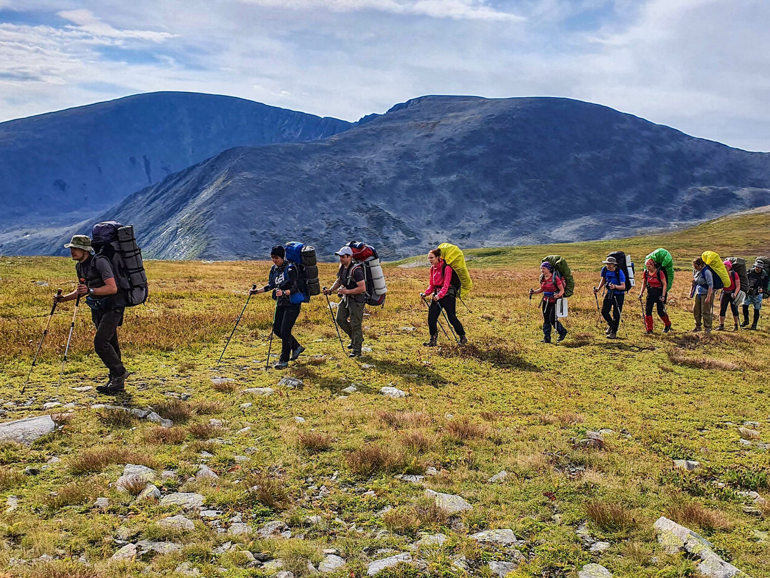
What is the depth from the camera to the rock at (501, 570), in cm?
524.6
